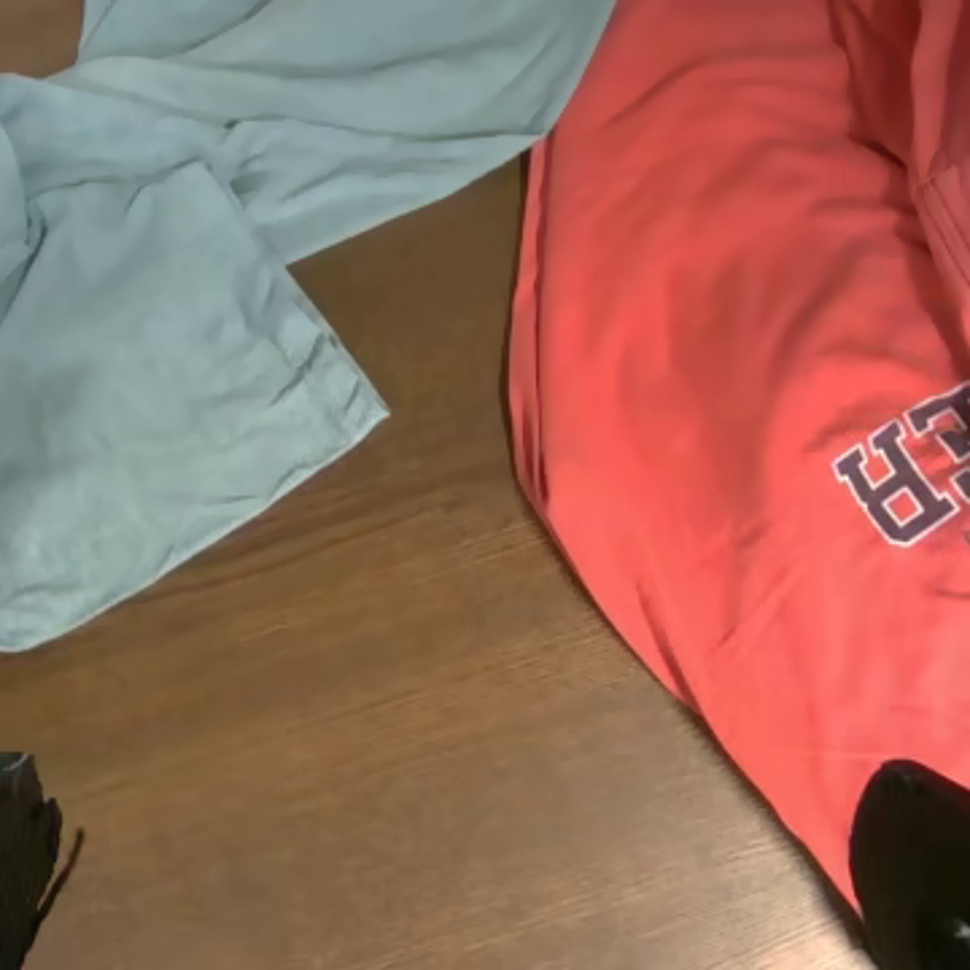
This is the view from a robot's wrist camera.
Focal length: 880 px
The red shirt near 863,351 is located 359 mm from the end effector's fingertips.
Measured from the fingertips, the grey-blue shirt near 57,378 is 380 mm away.
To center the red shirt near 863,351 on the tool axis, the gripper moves 182 mm right and 37 mm down.
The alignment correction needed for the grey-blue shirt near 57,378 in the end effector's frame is 189 mm left and 56 mm down.
